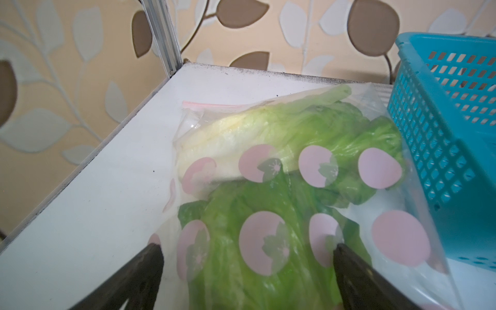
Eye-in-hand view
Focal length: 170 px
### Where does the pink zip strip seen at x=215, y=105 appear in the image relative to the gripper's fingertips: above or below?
above

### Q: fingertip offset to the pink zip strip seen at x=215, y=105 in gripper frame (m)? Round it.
left 0.06 m, up 0.02 m, forward 0.25 m

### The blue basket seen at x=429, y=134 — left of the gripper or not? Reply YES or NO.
NO

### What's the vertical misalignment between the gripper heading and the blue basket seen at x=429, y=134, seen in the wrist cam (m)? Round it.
up 0.03 m

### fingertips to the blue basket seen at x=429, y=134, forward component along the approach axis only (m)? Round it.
~0.09 m

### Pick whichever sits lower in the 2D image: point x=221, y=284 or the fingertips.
point x=221, y=284

